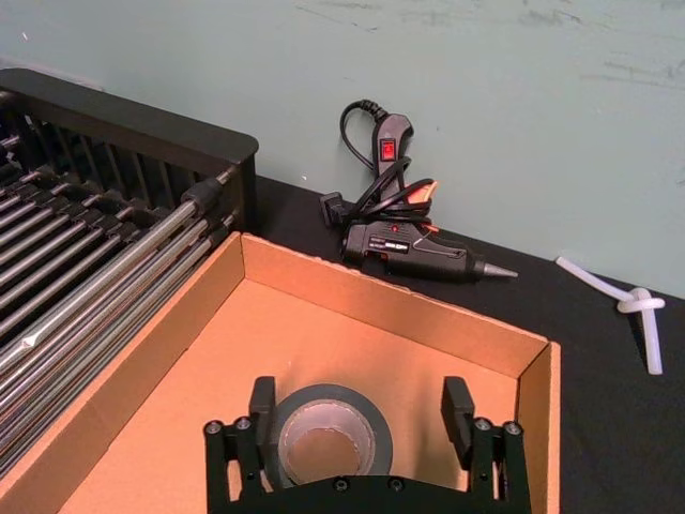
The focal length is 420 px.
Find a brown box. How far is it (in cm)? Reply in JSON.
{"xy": [264, 310], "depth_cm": 27.5}
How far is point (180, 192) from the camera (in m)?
0.293
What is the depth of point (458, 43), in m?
0.258
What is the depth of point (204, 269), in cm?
24.1
